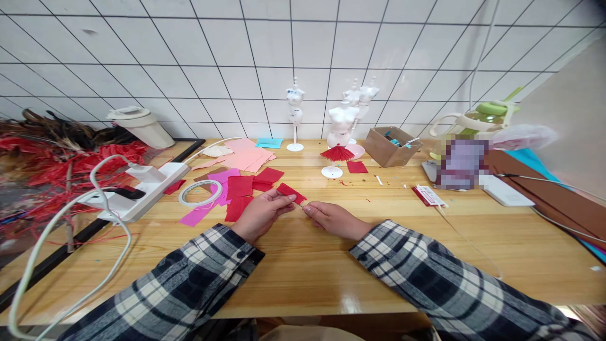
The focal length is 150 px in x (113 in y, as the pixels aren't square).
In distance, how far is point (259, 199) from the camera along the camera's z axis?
285 mm

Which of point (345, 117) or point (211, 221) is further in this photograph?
point (211, 221)

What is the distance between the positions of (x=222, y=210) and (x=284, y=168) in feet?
0.710

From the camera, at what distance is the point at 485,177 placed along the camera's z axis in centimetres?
36.2

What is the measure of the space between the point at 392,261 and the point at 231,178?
1.317ft

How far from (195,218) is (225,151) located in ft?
0.956

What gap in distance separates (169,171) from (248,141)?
0.270 m

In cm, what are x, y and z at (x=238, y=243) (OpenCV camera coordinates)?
(-10.6, 14.3, 22.4)

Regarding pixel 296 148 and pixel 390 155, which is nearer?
pixel 390 155

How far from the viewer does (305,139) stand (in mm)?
612

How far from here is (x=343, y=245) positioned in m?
0.278

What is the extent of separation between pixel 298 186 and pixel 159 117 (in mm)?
573

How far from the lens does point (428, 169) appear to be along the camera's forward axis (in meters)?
0.452

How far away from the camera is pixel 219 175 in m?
0.415

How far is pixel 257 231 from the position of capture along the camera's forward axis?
250 millimetres

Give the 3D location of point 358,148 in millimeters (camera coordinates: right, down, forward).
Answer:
(169, -108, 501)

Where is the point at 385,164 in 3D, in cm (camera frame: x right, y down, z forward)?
(24.0, -3.5, 45.7)

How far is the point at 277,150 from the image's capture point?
53.7 cm

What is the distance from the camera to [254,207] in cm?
26.0

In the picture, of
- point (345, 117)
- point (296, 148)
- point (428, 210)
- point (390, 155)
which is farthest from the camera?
point (296, 148)

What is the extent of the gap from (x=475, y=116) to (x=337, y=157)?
0.393 meters

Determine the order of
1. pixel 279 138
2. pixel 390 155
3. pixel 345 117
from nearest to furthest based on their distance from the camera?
1. pixel 345 117
2. pixel 390 155
3. pixel 279 138

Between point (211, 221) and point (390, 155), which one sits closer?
point (211, 221)
